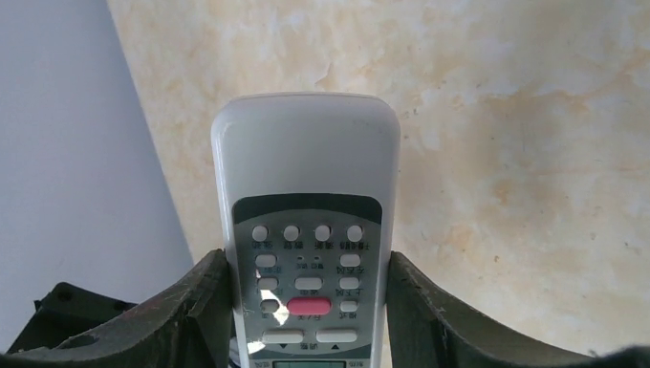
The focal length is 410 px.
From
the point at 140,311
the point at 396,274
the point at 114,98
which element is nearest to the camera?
the point at 140,311

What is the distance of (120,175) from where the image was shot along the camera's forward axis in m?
0.707

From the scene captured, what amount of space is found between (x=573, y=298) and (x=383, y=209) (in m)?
0.163

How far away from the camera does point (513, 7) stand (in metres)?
0.206

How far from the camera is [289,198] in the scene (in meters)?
0.122

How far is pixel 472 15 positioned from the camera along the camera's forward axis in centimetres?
22.2

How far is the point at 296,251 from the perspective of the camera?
12.9 centimetres

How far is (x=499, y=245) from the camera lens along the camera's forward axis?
248 mm

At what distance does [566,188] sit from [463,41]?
3.76 inches

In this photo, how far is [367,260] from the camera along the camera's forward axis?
0.428 ft

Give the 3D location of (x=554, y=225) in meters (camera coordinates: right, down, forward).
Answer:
(0.123, 0.022, 0.219)

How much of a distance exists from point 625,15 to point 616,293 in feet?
0.430

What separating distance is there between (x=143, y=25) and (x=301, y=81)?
1.121 ft

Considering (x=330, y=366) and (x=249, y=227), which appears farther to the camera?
(x=330, y=366)

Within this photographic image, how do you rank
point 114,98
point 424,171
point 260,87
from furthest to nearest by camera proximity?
point 114,98
point 260,87
point 424,171

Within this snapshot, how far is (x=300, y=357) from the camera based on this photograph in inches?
5.71

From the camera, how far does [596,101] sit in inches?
7.46

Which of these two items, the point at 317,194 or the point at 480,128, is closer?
the point at 317,194

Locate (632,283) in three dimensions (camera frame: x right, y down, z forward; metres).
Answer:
(0.149, 0.048, 0.198)

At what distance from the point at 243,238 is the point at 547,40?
17.1 cm

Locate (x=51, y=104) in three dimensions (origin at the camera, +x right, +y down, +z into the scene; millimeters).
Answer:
(-434, -125, 652)

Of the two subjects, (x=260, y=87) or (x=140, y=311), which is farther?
(x=260, y=87)

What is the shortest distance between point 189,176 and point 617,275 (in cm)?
52.8
